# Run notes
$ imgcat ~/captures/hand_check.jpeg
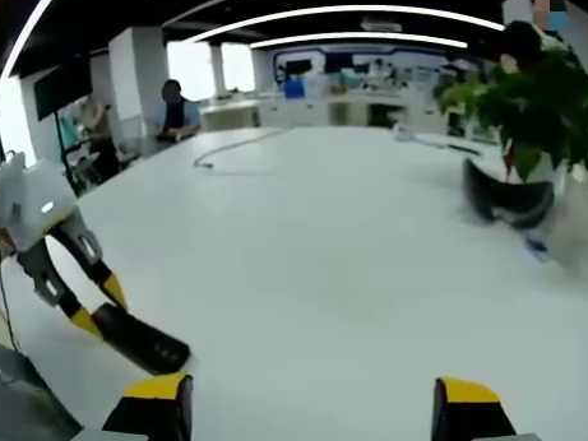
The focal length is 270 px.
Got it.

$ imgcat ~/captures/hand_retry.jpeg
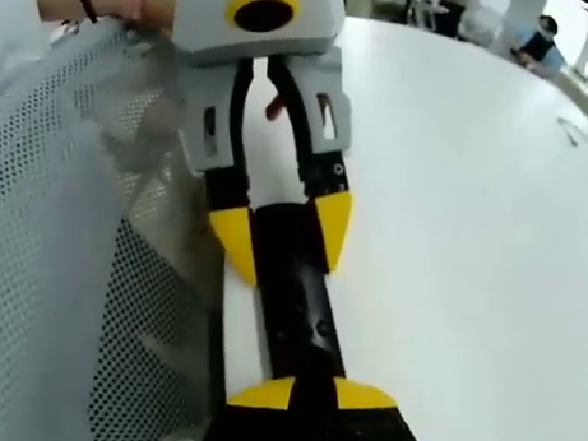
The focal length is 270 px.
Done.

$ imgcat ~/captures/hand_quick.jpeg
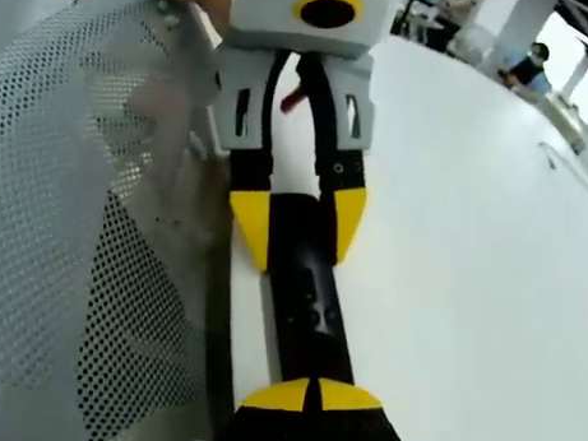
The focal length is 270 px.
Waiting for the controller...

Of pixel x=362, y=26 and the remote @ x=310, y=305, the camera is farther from the remote @ x=310, y=305.
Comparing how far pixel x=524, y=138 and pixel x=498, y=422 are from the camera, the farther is pixel x=524, y=138.
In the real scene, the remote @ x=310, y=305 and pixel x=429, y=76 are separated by 530 mm, point to point.
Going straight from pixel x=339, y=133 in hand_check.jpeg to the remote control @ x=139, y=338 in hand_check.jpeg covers 916 mm.
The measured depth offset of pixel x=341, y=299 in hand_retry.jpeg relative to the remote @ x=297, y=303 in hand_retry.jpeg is 22 mm.
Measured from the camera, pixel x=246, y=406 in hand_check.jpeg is 167 mm away.
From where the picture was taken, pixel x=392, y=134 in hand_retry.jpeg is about 246 mm away.
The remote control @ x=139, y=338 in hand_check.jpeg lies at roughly 210 mm from the camera.
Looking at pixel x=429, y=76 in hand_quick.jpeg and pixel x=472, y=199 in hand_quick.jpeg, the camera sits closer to pixel x=472, y=199 in hand_quick.jpeg.
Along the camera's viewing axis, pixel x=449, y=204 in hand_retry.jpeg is 197 mm out.
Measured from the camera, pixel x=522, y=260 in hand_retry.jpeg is 166 mm away.
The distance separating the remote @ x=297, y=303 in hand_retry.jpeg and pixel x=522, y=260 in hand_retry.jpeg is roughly 194 mm.
